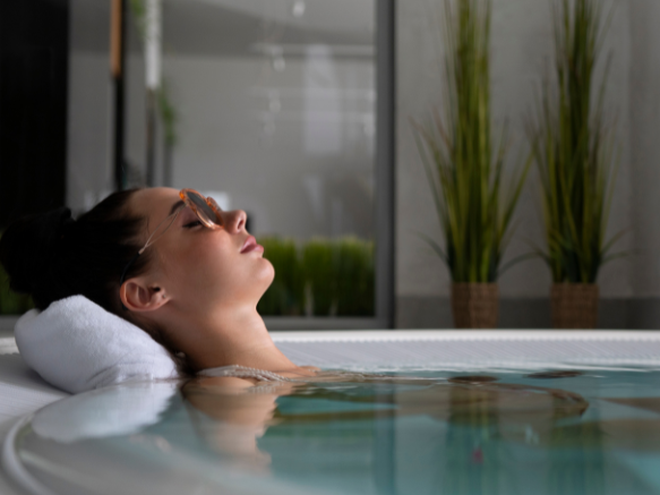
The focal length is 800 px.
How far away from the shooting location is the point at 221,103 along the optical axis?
3.99 metres

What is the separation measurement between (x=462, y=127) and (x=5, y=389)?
2560mm

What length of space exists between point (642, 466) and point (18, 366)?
1077mm

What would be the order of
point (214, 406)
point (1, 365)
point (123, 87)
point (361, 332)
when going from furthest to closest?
1. point (123, 87)
2. point (361, 332)
3. point (1, 365)
4. point (214, 406)

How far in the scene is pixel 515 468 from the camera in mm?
613

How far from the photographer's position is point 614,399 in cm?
109

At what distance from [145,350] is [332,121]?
2.88m

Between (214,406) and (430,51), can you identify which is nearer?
(214,406)

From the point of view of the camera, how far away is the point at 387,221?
395 centimetres

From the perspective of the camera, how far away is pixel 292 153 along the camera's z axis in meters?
4.00

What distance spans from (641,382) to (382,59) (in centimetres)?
282

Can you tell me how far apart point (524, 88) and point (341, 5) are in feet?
3.37

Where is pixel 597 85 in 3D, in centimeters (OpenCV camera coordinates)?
(128, -78, 376)

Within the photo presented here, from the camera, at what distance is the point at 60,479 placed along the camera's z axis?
0.56 metres

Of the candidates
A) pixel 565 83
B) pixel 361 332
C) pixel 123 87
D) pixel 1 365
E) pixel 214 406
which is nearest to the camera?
pixel 214 406

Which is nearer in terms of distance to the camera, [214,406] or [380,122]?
[214,406]

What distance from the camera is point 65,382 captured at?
1.24 metres

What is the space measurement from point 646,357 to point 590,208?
1.39 meters

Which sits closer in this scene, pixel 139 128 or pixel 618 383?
pixel 618 383

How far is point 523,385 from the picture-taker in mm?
1214

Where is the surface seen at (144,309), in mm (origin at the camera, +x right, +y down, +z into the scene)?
(-309, 104, 1351)

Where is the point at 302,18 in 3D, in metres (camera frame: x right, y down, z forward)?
(-0.14, -1.16, 4.03)

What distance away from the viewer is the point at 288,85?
4.01 meters
